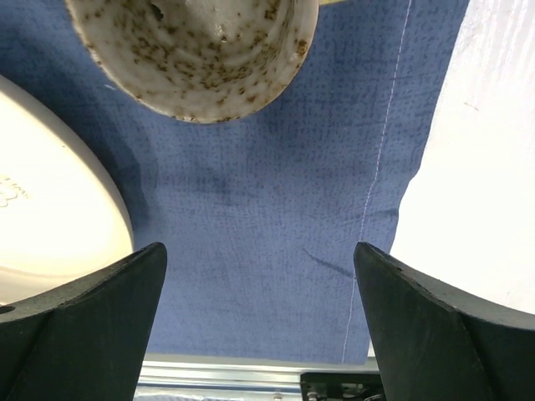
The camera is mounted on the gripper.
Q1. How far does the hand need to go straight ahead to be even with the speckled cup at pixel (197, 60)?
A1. 2.0 inches

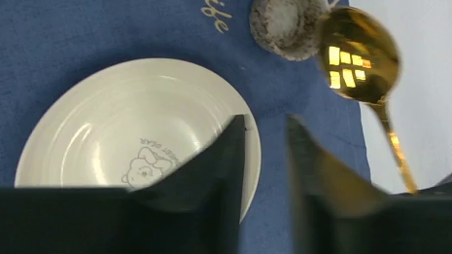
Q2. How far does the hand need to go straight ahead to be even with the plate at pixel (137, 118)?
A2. 3.8 inches

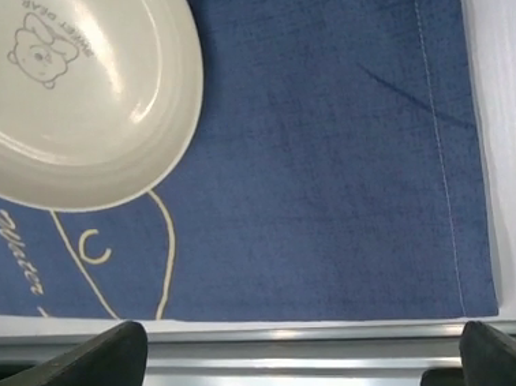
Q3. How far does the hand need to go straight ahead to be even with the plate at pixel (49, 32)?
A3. 9.5 inches

